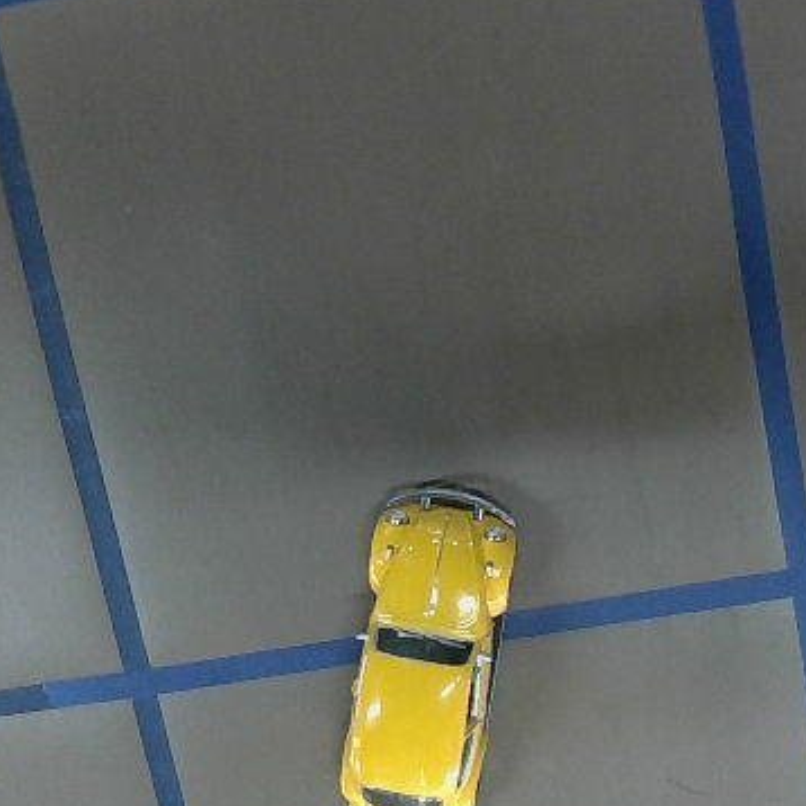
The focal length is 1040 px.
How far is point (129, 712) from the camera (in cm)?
38.0
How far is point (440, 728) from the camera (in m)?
0.335
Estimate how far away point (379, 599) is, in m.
0.340
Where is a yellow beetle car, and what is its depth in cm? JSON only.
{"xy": [444, 541], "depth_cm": 33.9}
